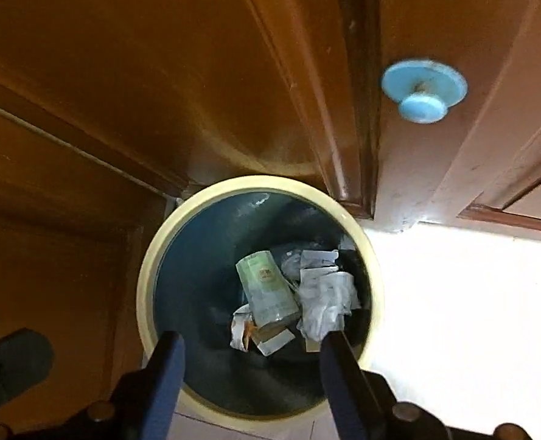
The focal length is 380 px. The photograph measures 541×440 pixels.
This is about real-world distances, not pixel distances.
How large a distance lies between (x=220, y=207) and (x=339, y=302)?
0.195 meters

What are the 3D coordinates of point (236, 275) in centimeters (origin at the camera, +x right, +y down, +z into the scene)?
(-4.9, 8.0, 53.7)

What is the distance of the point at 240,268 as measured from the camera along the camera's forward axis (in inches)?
20.54

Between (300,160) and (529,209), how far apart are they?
0.255m

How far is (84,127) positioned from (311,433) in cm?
51.8

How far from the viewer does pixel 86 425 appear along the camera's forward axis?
66mm

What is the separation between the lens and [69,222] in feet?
1.241

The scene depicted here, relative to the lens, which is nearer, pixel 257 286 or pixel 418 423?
pixel 418 423

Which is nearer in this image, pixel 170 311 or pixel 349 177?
pixel 349 177

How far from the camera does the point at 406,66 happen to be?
0.131 meters

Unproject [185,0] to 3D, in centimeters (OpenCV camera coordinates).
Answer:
(-3.3, -8.9, 12.8)

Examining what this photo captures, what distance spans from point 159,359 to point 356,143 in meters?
0.197

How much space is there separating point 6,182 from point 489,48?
1.213 ft

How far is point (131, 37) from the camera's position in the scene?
0.159 m

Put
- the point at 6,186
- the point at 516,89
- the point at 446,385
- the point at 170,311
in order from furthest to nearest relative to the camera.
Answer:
the point at 446,385 → the point at 170,311 → the point at 6,186 → the point at 516,89

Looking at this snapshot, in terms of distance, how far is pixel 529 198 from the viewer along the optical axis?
0.971 ft

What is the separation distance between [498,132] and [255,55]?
14.1 cm

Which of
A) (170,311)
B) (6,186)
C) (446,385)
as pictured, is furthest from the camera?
(446,385)

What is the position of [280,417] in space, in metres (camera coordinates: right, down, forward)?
(0.011, 0.178, 0.305)

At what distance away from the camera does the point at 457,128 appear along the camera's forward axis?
0.173 m

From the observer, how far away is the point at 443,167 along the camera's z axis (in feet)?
0.754

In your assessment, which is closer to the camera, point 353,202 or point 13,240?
point 13,240

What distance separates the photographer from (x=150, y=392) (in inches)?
3.18
